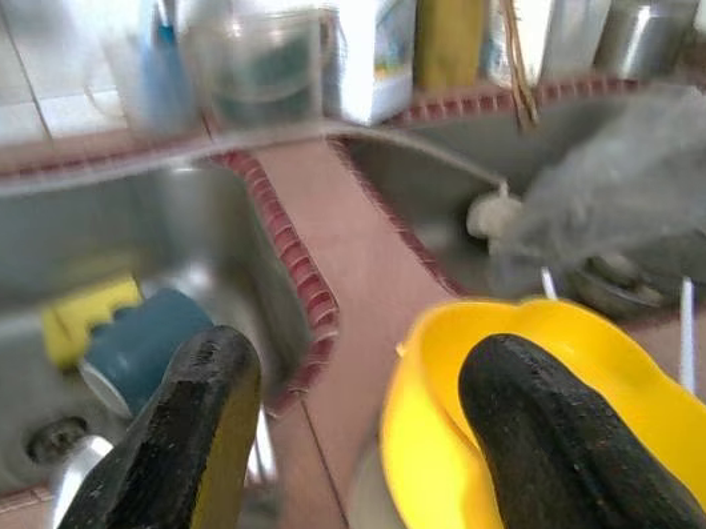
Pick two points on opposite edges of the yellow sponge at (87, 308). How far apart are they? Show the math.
True span ≈ 9.8 cm
Edges: (46, 351), (119, 277)
Span in pixels = √((119 - 46)² + (351 - 277)²) = 104 px
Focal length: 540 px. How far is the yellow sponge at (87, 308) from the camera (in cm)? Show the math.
Distance from the camera = focal length × true span / span in pixels = 540 × 9.8 / 104 = 50.9 cm
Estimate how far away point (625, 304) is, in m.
0.517
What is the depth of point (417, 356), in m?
0.146
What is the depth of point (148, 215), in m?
0.500
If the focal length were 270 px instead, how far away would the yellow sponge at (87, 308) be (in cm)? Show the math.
Distance from the camera = focal length × true span / span in pixels = 270 × 9.8 / 104 = 25.4 cm
